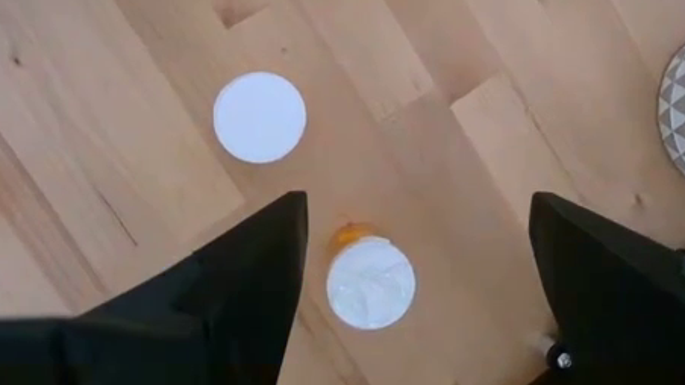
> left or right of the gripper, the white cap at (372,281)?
left
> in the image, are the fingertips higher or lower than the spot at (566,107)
lower
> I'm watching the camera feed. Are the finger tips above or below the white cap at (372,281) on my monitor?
above
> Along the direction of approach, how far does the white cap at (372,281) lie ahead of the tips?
0.109 meters
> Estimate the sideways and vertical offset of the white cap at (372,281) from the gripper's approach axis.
left 0.016 meters / down 0.103 meters
